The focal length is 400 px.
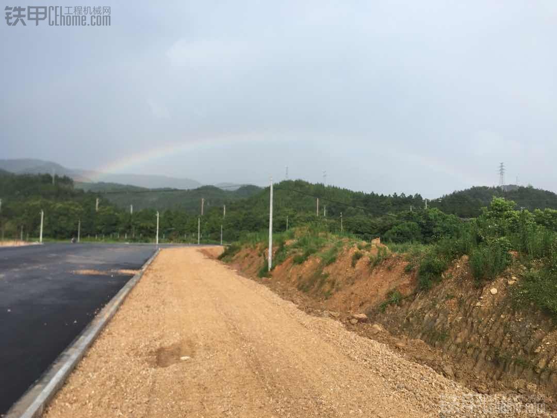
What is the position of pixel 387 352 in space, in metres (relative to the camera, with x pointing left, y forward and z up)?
(-1.89, 6.87, -2.50)

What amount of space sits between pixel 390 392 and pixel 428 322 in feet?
9.37

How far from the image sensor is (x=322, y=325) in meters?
8.73

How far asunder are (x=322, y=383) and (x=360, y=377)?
2.11 feet

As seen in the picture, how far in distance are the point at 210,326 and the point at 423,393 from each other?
469cm

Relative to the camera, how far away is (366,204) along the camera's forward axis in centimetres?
2923

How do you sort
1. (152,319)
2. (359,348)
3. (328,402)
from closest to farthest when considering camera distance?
(328,402) → (359,348) → (152,319)

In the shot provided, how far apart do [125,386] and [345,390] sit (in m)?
2.88

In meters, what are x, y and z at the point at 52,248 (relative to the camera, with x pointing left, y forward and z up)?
(23.64, 41.41, -4.13)

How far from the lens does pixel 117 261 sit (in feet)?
85.6

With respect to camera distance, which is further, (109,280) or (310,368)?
(109,280)

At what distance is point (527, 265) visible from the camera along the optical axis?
7000 millimetres

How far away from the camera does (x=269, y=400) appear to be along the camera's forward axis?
15.4ft

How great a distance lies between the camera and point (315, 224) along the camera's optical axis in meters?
26.9

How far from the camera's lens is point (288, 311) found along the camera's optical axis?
1035 cm

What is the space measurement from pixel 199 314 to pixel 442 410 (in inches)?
249

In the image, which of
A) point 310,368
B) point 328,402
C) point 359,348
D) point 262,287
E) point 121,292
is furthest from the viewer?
point 262,287

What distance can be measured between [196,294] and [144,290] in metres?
2.16

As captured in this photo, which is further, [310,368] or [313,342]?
[313,342]

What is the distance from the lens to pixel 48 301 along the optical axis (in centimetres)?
1081

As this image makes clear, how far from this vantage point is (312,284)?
14.0 m

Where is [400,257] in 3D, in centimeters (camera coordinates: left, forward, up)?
(-329, 1065, -130)

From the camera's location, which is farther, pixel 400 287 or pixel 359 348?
pixel 400 287
